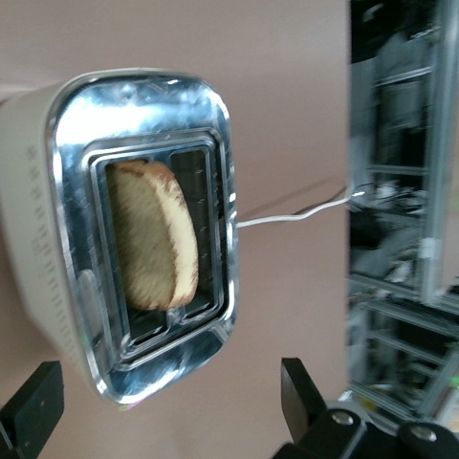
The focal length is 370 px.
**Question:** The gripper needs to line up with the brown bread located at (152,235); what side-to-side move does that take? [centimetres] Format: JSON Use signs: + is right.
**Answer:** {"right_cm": -1.8}

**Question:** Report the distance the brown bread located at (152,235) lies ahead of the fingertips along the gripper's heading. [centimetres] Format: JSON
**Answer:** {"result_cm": 8.5}

